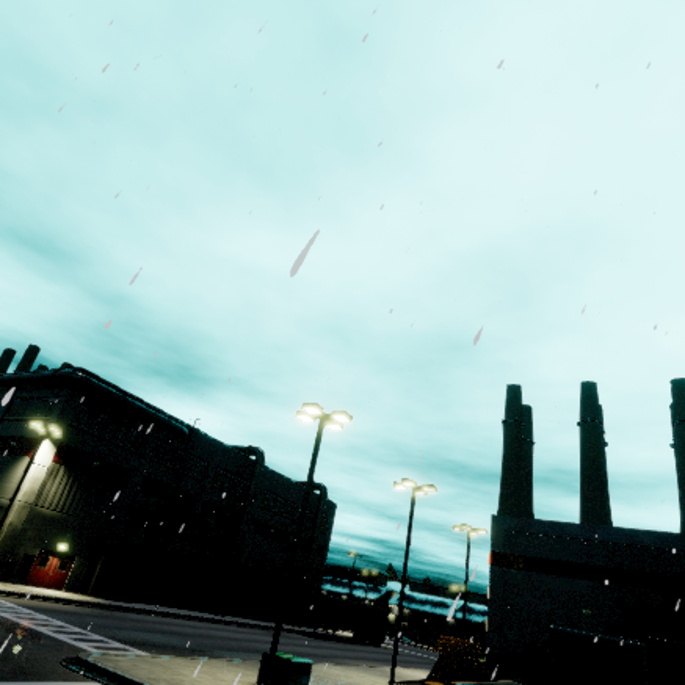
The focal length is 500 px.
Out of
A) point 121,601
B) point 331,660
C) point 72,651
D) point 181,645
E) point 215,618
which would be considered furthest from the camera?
point 215,618

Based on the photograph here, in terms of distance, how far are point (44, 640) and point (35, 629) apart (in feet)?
7.73

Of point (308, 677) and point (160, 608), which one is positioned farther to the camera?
point (160, 608)

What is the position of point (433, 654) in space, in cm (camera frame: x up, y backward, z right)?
(-4334, -6927, 1233)

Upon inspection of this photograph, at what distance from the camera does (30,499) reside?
110ft

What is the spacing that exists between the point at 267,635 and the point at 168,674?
2819 centimetres

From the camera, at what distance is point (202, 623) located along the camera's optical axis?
3855cm

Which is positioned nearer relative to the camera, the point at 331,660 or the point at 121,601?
the point at 331,660

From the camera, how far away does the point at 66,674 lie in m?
13.9

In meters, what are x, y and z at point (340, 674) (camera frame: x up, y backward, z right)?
(-16.60, -24.76, -0.15)

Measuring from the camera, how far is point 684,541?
1220 inches

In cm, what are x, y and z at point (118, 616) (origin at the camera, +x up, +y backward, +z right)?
(-1695, -3017, -1381)

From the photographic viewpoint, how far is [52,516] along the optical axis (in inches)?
1372

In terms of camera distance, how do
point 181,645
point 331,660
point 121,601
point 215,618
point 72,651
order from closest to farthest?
point 72,651 → point 181,645 → point 331,660 → point 121,601 → point 215,618

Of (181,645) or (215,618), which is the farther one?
(215,618)

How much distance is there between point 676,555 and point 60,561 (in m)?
40.8

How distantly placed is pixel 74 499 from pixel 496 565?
3073cm

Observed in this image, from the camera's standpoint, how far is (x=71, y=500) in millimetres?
36134

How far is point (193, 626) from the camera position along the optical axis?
34.7 m

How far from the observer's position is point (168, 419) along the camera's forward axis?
141ft

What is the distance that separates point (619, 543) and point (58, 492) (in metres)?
38.2

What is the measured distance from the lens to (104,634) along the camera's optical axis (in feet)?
73.7

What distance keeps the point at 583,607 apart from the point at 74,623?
2933 cm
